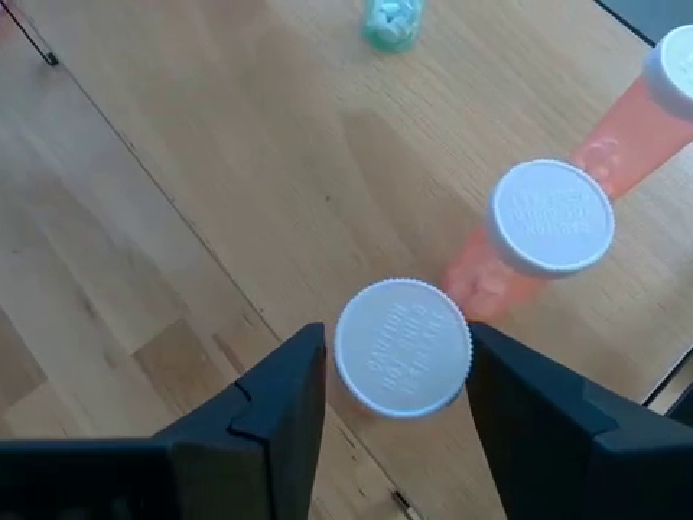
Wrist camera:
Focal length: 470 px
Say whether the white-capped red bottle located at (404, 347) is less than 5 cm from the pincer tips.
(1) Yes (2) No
1
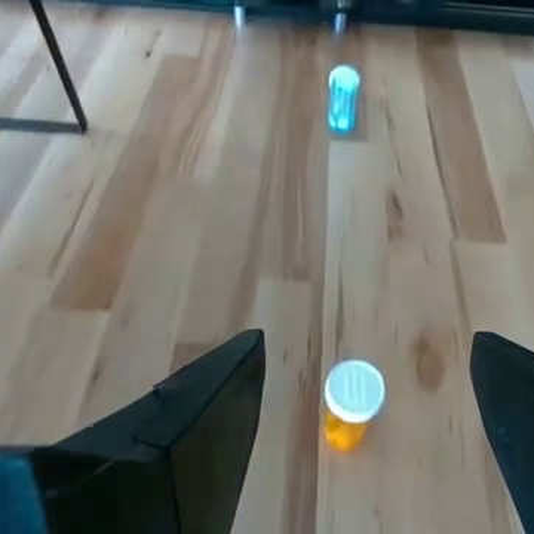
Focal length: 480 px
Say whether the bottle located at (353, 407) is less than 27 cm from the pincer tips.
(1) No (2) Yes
2
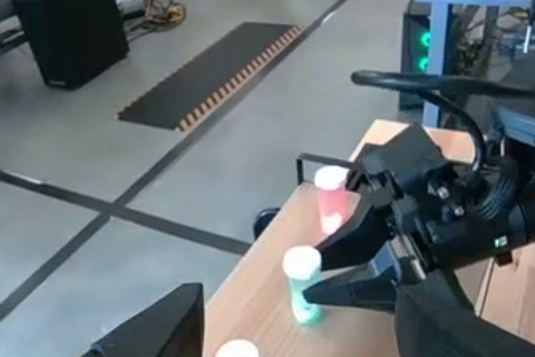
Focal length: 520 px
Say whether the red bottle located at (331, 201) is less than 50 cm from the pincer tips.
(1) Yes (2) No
1
